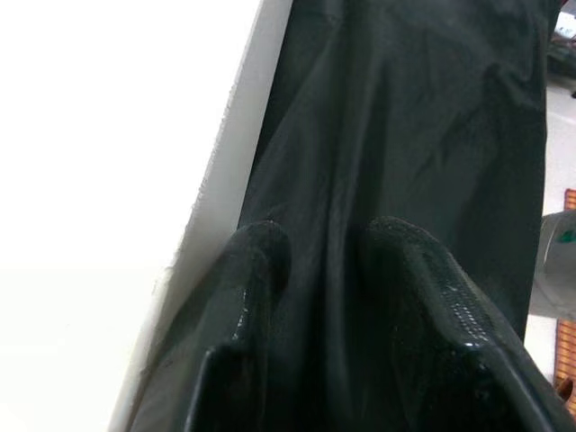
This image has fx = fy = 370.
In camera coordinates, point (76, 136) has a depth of 9.2 cm.
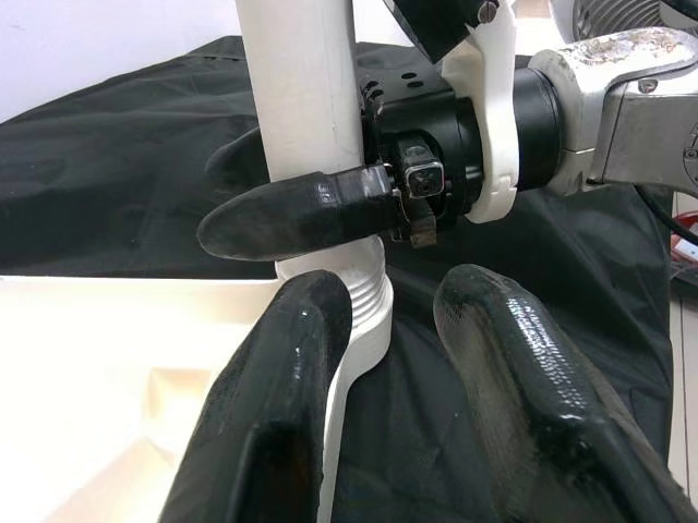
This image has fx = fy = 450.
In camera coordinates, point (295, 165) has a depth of 16.1 cm.
